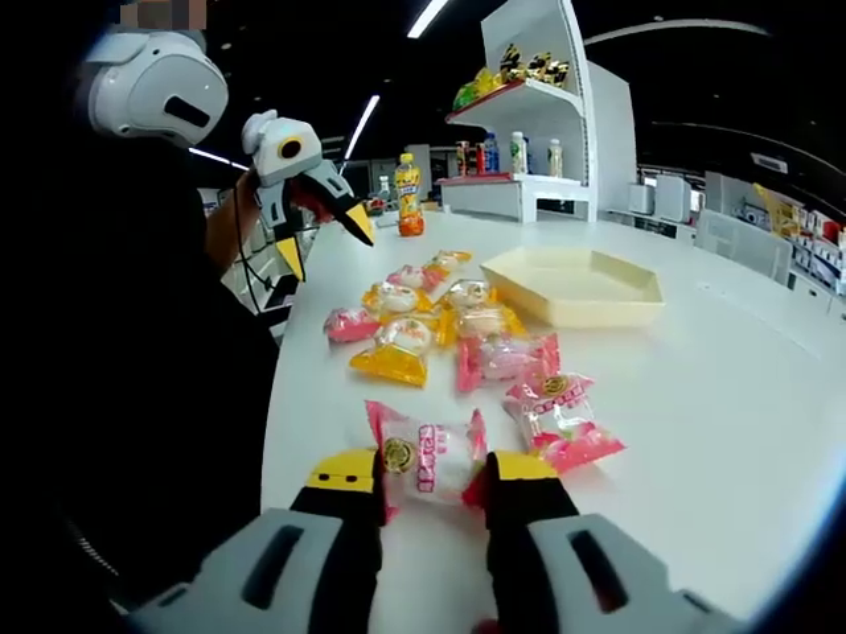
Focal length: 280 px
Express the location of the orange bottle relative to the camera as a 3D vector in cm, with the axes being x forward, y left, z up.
[61.6, 7.2, 34.4]
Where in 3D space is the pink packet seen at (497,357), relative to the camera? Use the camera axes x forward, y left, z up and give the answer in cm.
[16.2, -3.7, -2.3]
